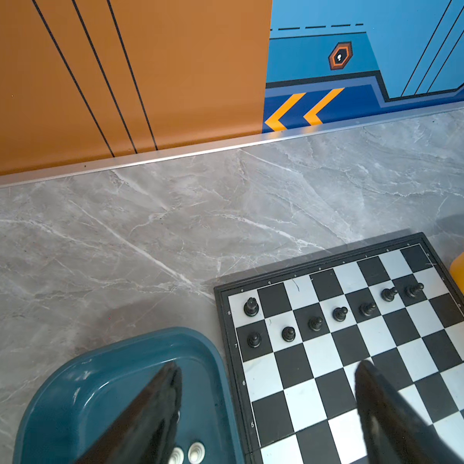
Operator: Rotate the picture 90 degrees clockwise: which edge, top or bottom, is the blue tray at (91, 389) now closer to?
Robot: Top.
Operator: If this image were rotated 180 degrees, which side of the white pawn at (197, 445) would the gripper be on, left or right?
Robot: Left.
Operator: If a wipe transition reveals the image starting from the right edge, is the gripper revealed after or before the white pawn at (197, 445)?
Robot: Before.
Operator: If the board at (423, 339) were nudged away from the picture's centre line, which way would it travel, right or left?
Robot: Right.
